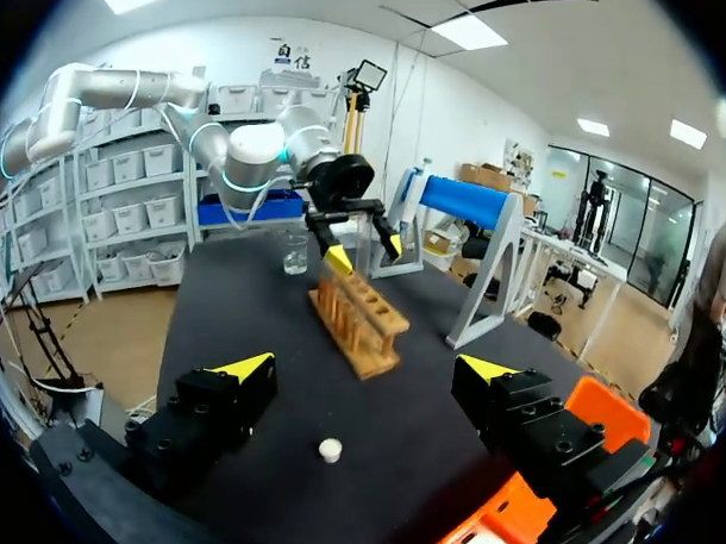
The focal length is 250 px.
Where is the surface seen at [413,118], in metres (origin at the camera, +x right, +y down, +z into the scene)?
(0.610, -1.869, 2.605)

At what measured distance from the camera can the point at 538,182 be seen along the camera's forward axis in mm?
4389

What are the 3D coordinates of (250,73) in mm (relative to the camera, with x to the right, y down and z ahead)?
(-1068, -1861, 1624)

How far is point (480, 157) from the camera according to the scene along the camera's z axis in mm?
3318

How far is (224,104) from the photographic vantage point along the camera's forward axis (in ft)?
4.316

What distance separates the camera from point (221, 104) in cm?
131.0

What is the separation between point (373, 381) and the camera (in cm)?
33.4

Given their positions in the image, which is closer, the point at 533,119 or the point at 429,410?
the point at 429,410

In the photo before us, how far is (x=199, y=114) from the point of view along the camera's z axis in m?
0.454

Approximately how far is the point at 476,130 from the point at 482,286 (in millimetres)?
3780

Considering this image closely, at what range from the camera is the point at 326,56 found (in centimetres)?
184.4

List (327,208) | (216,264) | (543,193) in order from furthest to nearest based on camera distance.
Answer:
(543,193) → (216,264) → (327,208)

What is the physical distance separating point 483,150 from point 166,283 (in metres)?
4.384

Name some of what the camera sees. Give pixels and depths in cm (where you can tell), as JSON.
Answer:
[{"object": "rack", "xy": [357, 319]}, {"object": "stopper", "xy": [331, 450], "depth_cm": 20.8}, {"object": "small glass beaker", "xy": [295, 252]}]

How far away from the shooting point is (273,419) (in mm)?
257

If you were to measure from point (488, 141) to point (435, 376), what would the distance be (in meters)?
4.140

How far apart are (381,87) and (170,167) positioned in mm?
2270

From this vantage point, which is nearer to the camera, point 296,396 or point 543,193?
point 296,396
